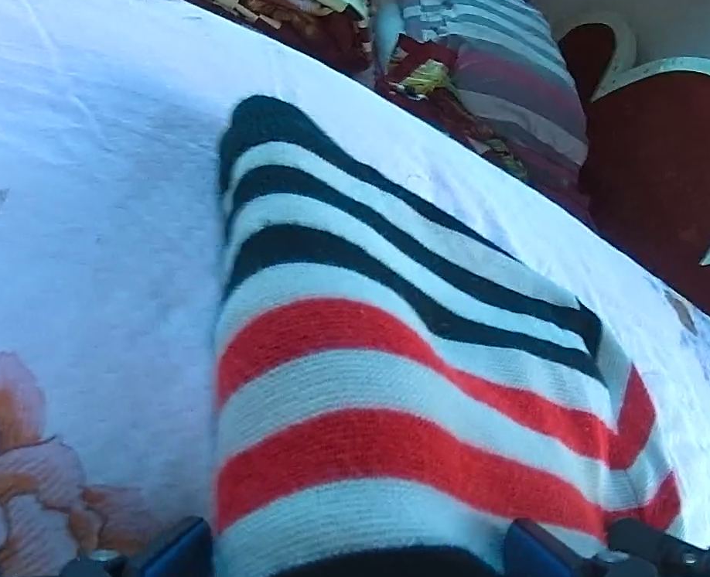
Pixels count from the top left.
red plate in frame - no
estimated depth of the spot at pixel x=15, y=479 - 12 centimeters
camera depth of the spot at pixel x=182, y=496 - 14 centimeters
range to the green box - not found
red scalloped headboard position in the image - x=684, y=178
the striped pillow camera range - 122 centimeters
